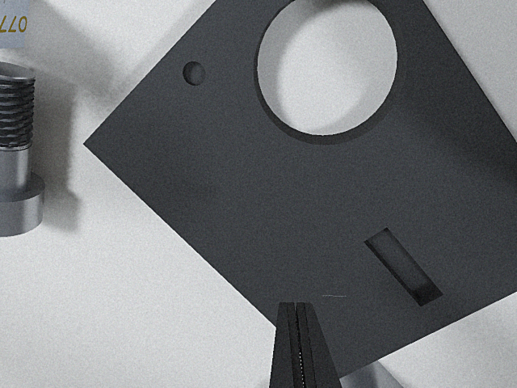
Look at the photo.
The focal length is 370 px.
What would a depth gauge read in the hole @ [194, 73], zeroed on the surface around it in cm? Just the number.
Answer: 0.3
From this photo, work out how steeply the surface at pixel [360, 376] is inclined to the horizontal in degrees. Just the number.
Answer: 90
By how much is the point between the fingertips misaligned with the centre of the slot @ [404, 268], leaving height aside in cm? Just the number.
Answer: 5.3
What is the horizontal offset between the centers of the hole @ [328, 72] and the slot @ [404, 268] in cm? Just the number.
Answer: 8.9
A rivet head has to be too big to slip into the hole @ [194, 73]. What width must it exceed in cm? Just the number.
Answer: 0.8
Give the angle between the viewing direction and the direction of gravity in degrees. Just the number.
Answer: 25
